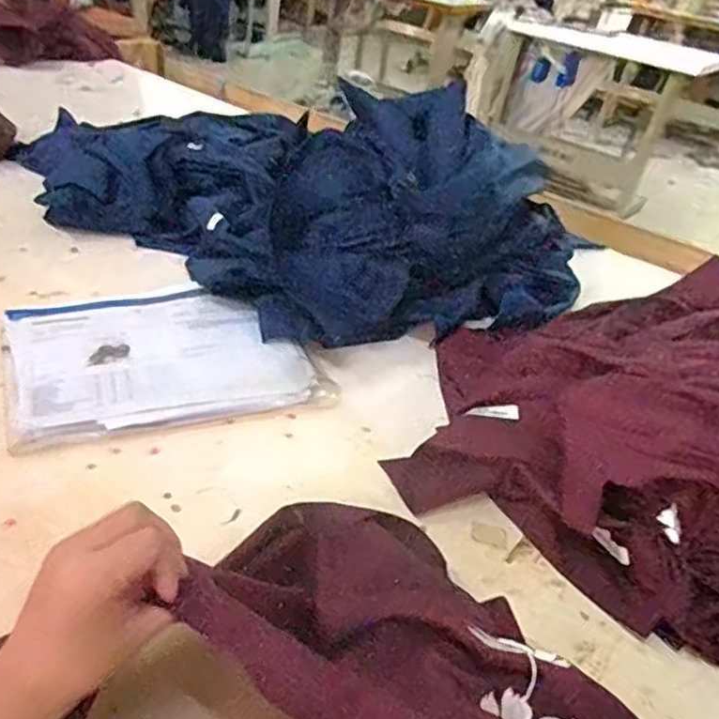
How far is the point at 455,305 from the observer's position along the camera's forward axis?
0.893m

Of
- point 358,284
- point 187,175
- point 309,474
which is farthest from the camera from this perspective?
point 187,175

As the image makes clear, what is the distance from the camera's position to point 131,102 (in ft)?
5.615

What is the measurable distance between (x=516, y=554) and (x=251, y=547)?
0.794 feet

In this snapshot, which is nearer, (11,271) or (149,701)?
(149,701)

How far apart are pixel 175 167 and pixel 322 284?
0.390 m

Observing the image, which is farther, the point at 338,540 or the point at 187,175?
the point at 187,175

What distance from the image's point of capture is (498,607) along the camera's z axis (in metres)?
0.505

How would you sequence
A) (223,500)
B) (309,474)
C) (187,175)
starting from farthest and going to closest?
(187,175) → (309,474) → (223,500)

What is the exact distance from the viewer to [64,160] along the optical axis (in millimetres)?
1055

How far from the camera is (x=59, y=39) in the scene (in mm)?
1788

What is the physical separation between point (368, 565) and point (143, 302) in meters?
0.467

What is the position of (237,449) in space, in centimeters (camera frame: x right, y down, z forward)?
(-11.8, 8.7, 64.0)

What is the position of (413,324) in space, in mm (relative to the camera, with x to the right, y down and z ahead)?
(66, -43, 868)

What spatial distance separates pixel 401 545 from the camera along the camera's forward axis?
547 millimetres

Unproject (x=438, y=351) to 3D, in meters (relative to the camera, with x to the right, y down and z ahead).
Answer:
(0.095, -0.008, 0.845)

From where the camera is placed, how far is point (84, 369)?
2.264ft

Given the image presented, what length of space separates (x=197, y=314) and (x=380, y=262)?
23.0 cm

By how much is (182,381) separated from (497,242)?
1.612 feet

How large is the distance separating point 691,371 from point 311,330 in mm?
396

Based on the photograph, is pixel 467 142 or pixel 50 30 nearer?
pixel 467 142

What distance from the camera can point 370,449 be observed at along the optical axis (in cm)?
69.1

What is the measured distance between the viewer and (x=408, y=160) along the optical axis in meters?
0.844
